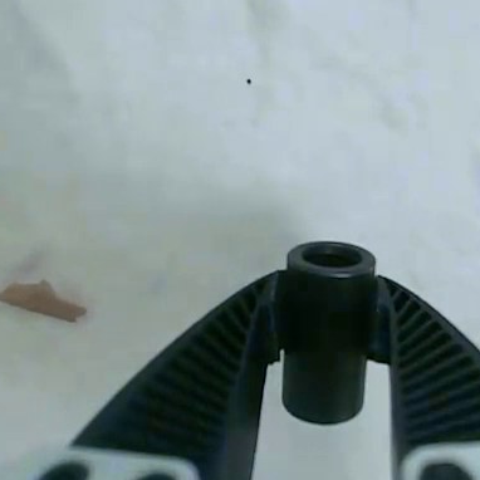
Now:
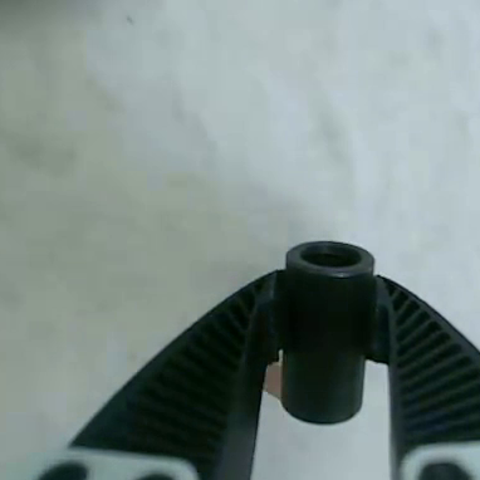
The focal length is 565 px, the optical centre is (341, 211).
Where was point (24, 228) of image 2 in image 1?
out of view
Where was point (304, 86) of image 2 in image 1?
[1, 3]
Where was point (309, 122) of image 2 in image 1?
[19, 42]
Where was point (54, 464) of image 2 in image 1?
on the gripper
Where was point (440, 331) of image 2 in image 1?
on the gripper
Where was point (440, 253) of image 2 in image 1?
[204, 149]
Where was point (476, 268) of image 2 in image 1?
[247, 156]
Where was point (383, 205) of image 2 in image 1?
[128, 112]
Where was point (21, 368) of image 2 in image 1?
out of view
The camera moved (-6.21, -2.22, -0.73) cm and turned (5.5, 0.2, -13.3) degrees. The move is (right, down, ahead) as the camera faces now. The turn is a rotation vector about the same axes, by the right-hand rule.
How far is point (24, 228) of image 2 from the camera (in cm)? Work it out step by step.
In image 1: out of view, so can't triangulate
Estimated depth ≈ 15.5 cm
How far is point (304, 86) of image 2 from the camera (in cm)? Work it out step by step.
In image 1: (1, 3)
Lens distortion: small
Corrected for the turn = (1, 3) rotated by (-5.5, -0.2, 13.3) degrees = (60, -8)
Parallax in x = 60 − 304 = -244 px
Pixels from centre = 60 − 341 = -281 px
Depth = (focal length × move right − pixels from centre × move ahead) ÷ parallax = (565 × (-6.21) − (-281) × (-0.73)) ÷ (-244) = (-3508.65 − 205.13) ÷ (-244) = -3713.78 ÷ (-244) = 15.2 cm
